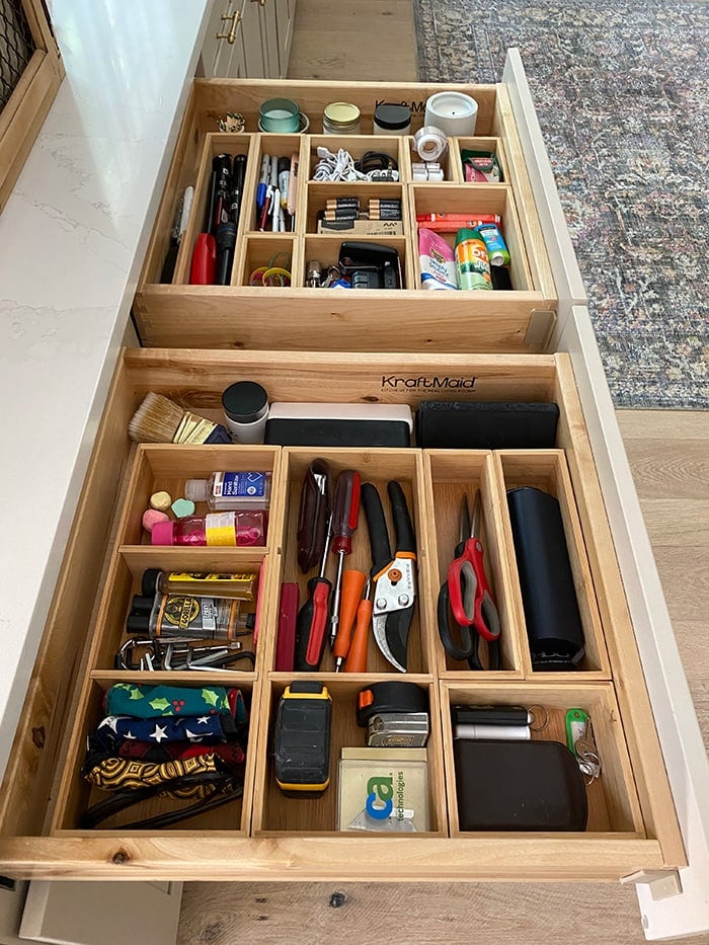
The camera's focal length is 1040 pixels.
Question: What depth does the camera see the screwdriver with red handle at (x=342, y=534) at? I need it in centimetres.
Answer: 94.5 cm

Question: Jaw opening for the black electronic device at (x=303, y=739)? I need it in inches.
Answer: 1.7 in

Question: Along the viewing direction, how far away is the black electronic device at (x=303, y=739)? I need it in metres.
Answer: 0.802 m

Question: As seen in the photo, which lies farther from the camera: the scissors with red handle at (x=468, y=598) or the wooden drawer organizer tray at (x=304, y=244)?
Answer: the wooden drawer organizer tray

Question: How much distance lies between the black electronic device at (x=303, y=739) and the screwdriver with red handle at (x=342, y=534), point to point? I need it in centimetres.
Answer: 20.9 cm

